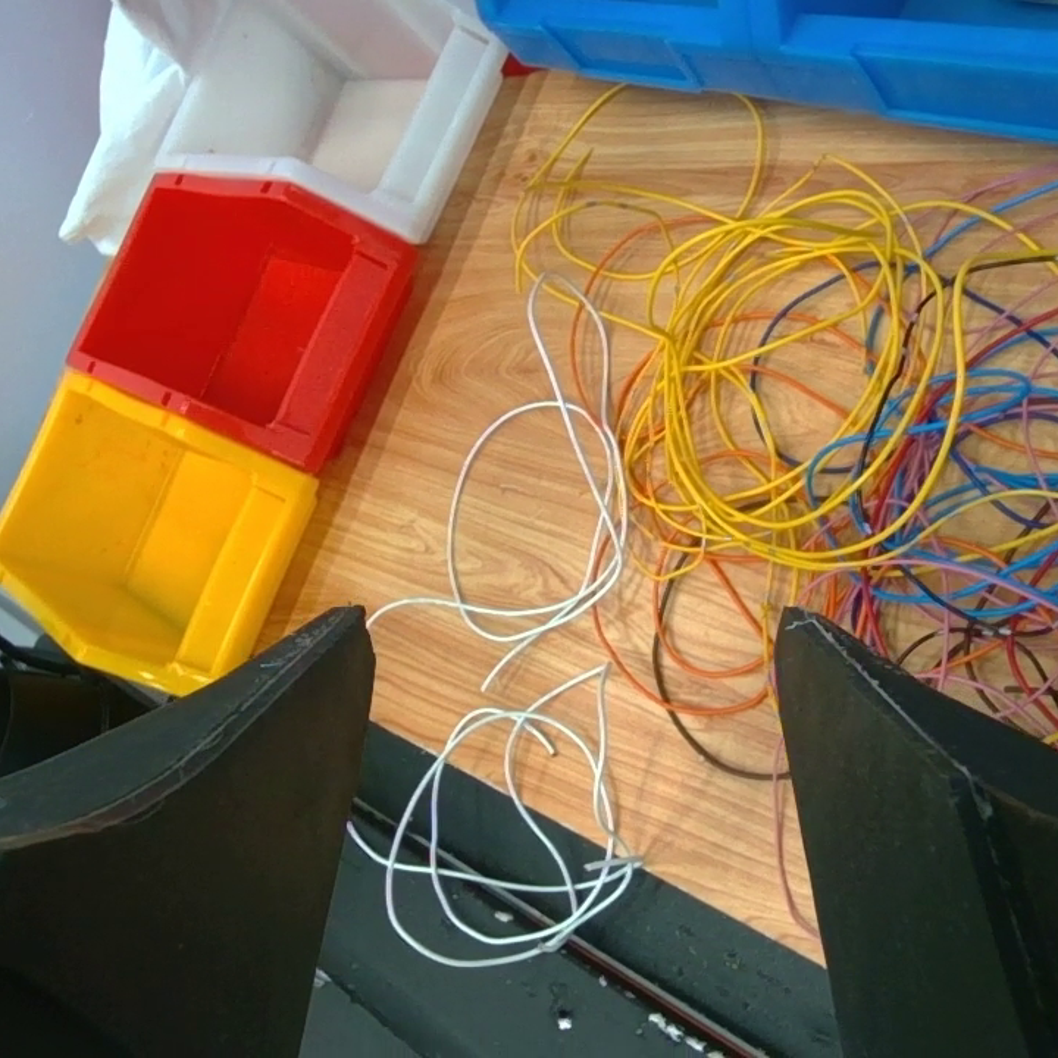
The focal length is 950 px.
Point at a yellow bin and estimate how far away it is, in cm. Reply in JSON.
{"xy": [150, 523], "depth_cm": 56.9}
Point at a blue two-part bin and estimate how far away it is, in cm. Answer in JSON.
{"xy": [1005, 68], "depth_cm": 27.6}
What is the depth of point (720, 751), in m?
0.326
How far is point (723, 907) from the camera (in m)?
0.310
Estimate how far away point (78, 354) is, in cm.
51.2
